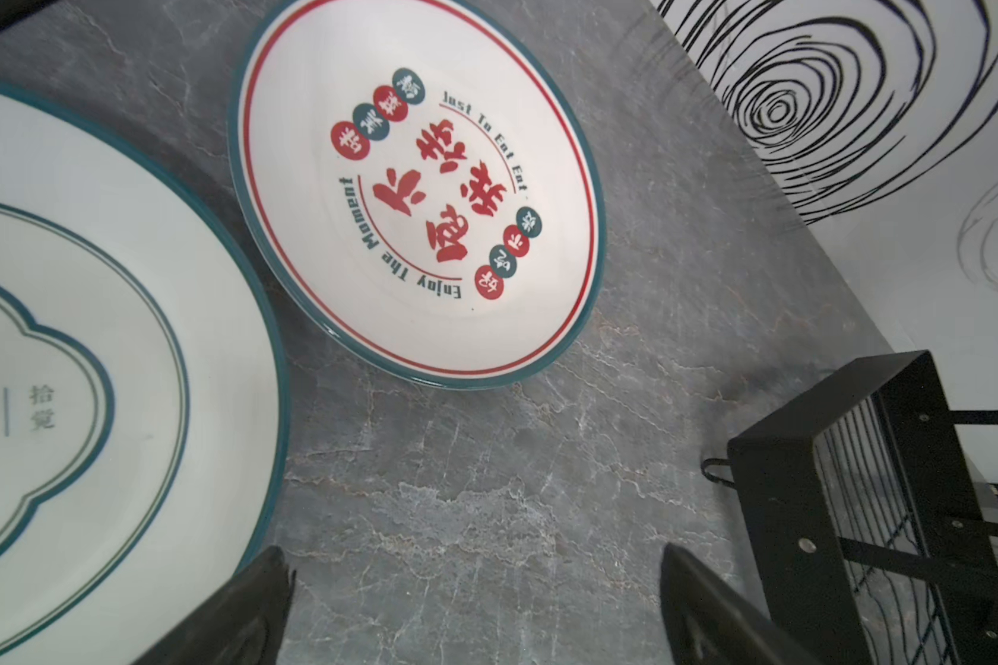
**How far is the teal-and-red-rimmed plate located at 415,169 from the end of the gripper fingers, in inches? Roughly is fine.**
7

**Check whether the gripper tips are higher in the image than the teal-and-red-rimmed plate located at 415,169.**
no

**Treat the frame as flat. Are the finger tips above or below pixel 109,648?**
above

